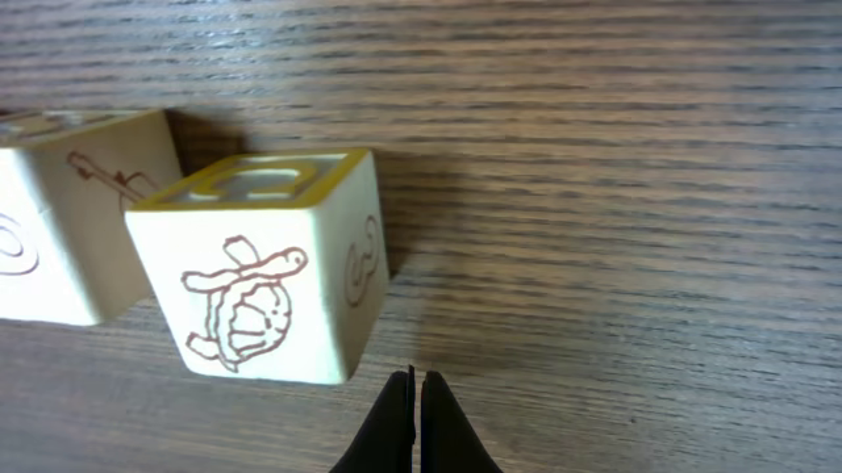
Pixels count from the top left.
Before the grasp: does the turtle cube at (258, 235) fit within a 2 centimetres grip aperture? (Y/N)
N
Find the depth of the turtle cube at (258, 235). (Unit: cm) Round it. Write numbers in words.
six centimetres
